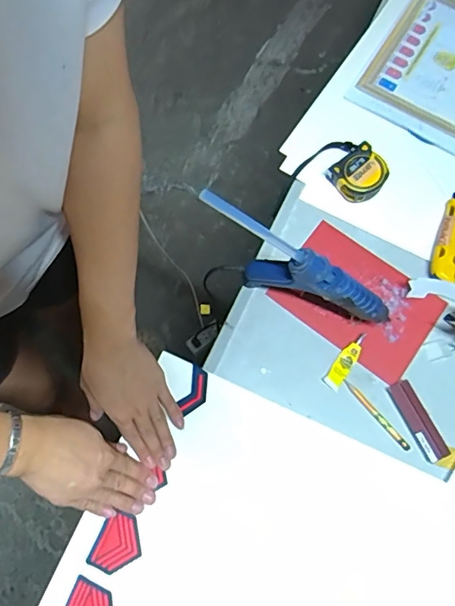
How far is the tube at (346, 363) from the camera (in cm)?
60.9
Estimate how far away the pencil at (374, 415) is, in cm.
59.2
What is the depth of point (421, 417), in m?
0.582
